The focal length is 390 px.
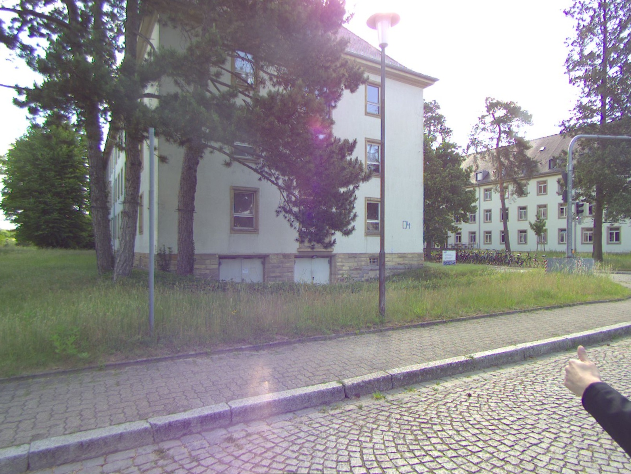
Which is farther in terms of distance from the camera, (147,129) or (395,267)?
(395,267)

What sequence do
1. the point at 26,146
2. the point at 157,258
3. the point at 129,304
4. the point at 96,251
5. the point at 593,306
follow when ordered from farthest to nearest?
the point at 26,146 → the point at 157,258 → the point at 96,251 → the point at 593,306 → the point at 129,304

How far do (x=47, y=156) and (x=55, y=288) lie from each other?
139 feet

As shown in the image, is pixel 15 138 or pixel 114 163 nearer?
pixel 114 163

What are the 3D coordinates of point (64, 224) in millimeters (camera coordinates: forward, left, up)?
(43322, 28638, 1396)

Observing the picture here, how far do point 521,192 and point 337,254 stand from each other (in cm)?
5023

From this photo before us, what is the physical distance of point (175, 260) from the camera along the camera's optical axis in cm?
1428

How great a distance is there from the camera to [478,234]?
67814 millimetres

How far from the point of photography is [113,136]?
28.3ft

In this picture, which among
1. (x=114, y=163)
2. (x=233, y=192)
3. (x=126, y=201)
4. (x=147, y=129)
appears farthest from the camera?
(x=114, y=163)

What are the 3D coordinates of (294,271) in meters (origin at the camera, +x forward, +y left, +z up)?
(21.34, 1.19, -1.81)

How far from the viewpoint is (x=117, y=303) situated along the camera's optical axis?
6117 mm

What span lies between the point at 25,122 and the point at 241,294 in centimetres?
628

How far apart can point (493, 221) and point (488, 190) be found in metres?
4.97

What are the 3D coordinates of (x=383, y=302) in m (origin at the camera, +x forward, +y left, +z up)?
(7.80, -1.35, -1.26)

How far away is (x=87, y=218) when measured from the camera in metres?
13.4

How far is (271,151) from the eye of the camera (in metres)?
11.2

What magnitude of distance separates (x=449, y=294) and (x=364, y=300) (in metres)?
3.18

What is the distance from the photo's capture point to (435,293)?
8549mm

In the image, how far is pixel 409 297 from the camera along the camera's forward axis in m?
8.40

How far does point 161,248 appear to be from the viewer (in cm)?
1730

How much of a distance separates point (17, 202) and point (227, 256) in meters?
34.6

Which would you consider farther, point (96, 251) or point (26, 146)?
point (26, 146)
